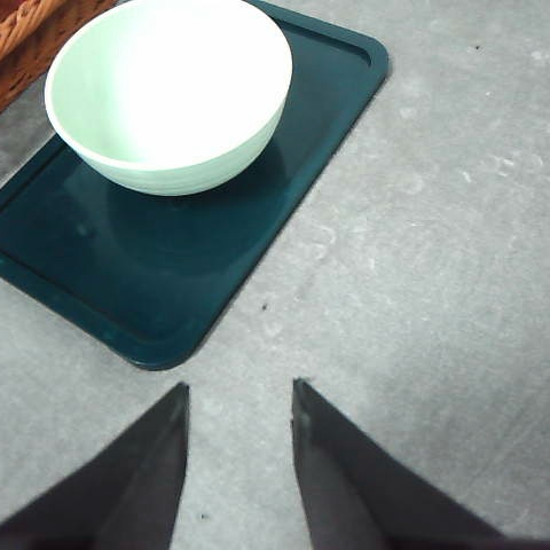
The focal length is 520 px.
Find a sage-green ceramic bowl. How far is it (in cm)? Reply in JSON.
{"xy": [166, 91], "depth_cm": 33.3}
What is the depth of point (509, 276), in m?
0.276
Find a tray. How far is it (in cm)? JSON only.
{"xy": [141, 269], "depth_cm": 29.2}
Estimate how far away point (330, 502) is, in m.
0.088
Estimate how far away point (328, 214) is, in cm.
30.3
